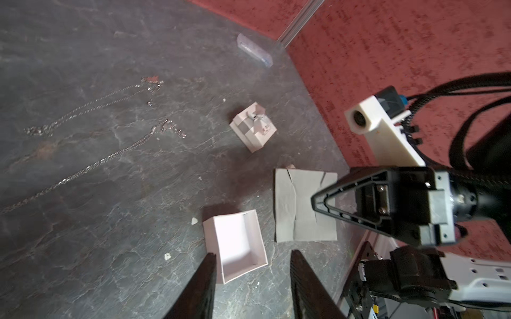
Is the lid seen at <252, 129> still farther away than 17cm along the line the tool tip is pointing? Yes
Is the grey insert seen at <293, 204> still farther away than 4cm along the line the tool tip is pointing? Yes
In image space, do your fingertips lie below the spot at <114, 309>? No.
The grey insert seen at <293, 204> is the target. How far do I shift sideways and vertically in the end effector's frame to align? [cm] You'd move 4.2cm to the right and 4.1cm down.
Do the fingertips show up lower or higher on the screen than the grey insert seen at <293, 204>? The fingertips are lower in the picture.
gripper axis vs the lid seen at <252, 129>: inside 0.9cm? No
